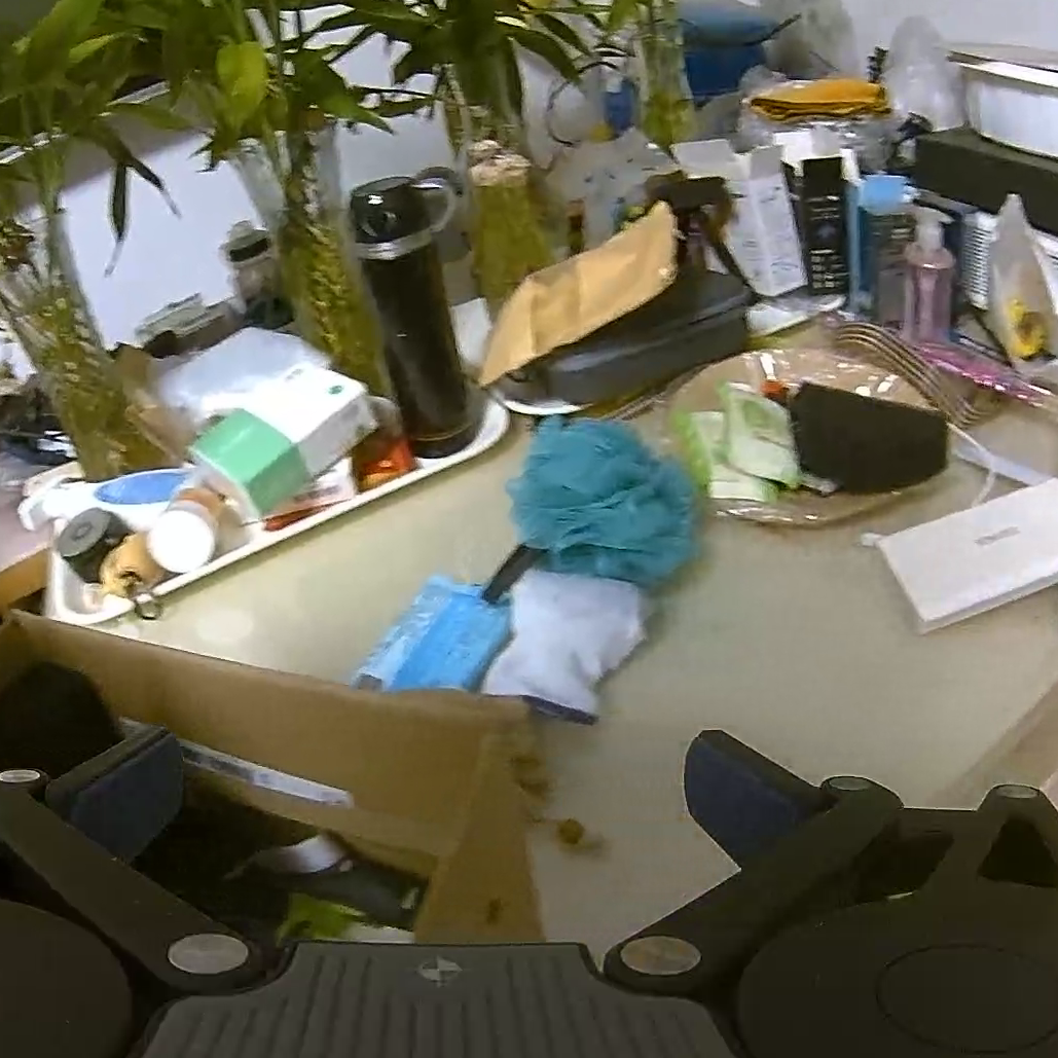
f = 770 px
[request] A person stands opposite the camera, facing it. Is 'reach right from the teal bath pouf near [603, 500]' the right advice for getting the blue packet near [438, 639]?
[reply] yes
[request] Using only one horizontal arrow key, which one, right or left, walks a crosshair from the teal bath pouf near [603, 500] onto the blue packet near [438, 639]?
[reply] left
